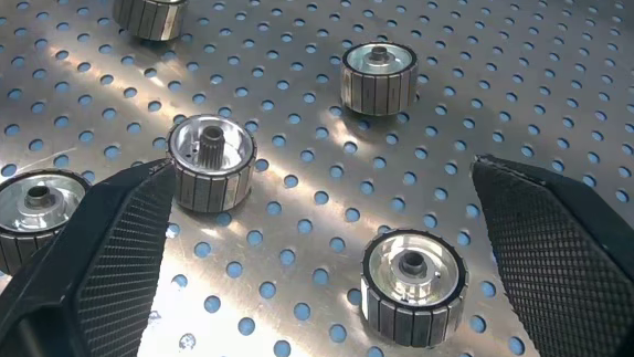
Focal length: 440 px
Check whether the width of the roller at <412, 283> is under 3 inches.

yes

